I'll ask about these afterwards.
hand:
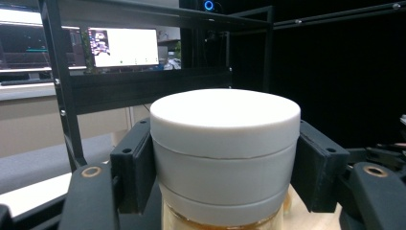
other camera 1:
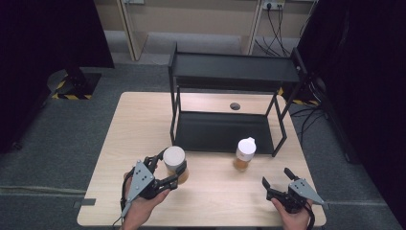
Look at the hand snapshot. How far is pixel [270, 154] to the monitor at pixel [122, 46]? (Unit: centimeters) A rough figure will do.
195 cm
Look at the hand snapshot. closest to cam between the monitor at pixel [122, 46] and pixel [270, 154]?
pixel [270, 154]
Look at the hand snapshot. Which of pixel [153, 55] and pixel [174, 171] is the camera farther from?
pixel [153, 55]
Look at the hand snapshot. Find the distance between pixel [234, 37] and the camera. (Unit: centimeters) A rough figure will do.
127 cm
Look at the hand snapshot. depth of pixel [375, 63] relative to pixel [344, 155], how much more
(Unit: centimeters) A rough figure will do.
75 cm
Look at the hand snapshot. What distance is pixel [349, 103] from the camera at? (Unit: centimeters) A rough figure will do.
91 cm
